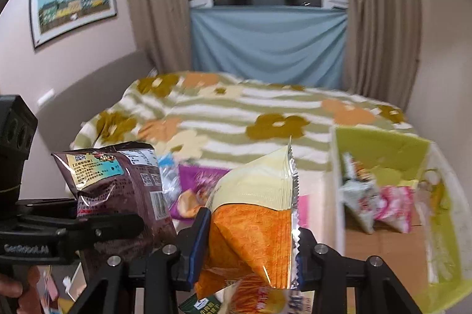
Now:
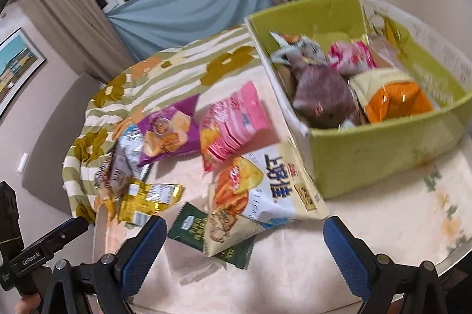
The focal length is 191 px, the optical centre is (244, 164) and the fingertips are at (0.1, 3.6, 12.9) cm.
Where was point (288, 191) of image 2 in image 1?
out of view
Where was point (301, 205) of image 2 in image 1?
out of view
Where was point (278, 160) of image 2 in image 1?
[300, 293]
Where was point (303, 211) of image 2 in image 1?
out of view
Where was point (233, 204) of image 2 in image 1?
out of view
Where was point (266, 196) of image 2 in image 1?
out of view
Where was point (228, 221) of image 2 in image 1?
out of view
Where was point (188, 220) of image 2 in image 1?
[202, 301]
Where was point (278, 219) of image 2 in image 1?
out of view
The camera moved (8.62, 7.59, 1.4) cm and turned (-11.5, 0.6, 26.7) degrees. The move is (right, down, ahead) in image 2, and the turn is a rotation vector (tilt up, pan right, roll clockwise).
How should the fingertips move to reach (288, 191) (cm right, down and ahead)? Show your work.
In image 1: out of view, so can't triangulate
Depth by eye: about 16.7 cm
Right of the camera = (x - centre x) * depth / focal length = (288 - 244) * 16.7 / 191 = 3.8 cm
Down from the camera = (y - centre y) * depth / focal length = (191 - 164) * 16.7 / 191 = 2.4 cm
From the fingertips = (right, down, depth) - fingertips = (3.8, 2.4, 16.7) - (0.1, 3.6, 12.9) = (3.7, -1.2, 3.8) cm
Between the fingers? no
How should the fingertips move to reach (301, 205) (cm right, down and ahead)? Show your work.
In image 1: out of view, so can't triangulate
Depth by eye: about 15.3 cm
Right of the camera: about 4.8 cm
Down from the camera: about 3.5 cm
From the fingertips = (right, down, depth) - fingertips = (4.8, 3.5, 15.3) - (0.1, 3.6, 12.9) = (4.7, -0.1, 2.4) cm
Between the fingers? no
